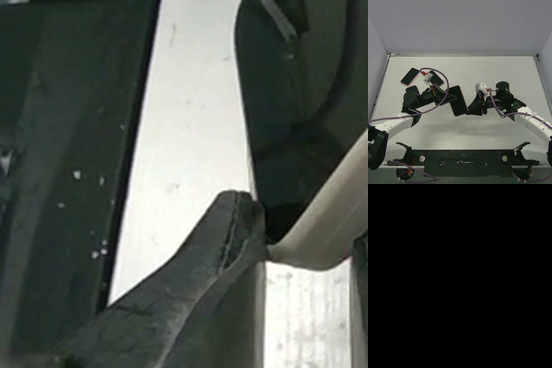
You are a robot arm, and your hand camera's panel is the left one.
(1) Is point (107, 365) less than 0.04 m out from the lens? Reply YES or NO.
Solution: NO
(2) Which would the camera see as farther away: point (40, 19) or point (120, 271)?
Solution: point (40, 19)
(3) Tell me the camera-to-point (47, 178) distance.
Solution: about 0.422 m
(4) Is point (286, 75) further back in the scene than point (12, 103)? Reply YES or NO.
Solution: NO
